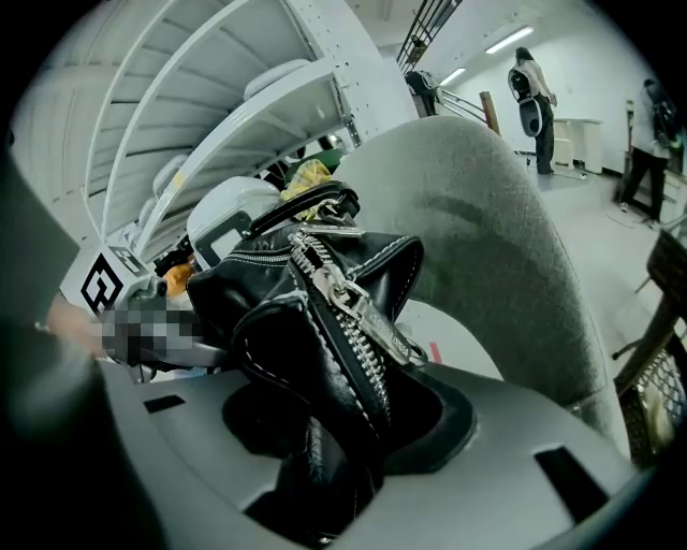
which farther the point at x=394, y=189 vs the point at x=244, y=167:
the point at x=244, y=167
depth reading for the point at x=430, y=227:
20 cm
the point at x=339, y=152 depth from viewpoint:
52 cm
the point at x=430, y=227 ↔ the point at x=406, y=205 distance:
5 cm
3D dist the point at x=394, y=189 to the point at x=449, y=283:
15 cm
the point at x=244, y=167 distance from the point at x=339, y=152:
58 cm
